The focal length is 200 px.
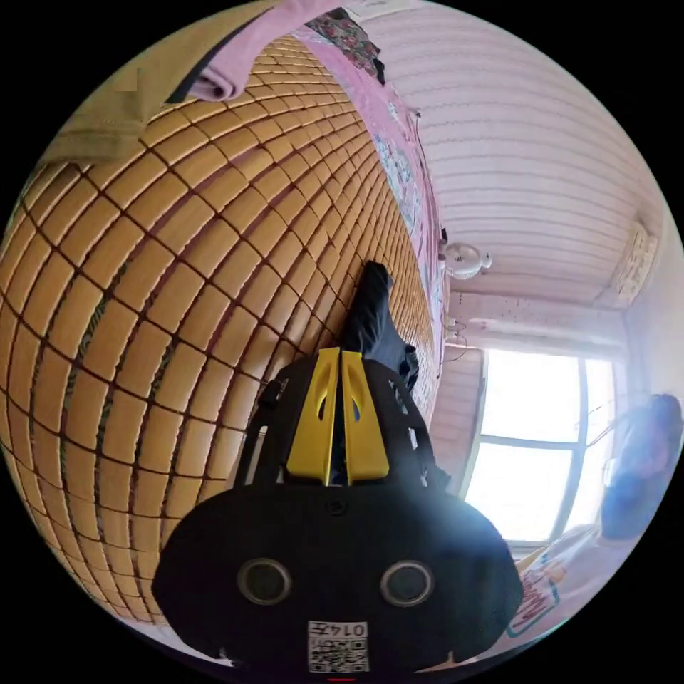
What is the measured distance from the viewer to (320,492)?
1.93 inches

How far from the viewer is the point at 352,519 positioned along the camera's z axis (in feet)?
0.14

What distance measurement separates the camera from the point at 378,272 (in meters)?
0.26

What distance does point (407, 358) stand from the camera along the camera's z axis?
469 mm

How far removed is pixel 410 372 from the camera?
1.573 feet

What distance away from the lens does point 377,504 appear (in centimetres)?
4.6

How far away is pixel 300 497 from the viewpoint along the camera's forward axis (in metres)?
0.05

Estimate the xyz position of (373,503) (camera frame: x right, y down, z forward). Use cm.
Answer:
(0.8, 4.3, 4.6)

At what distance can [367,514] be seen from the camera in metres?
0.04

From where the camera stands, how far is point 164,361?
8.6cm
